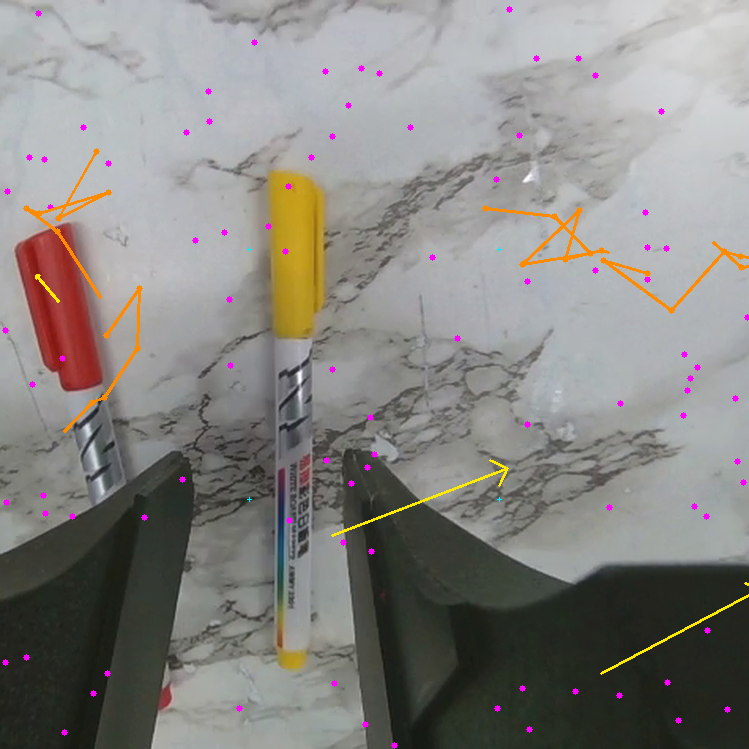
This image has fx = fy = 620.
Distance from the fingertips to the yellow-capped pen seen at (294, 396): 0.9 inches.
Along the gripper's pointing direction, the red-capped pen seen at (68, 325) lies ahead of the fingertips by 1.2 inches.
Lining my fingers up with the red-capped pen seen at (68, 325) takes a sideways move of 2.0 inches left.
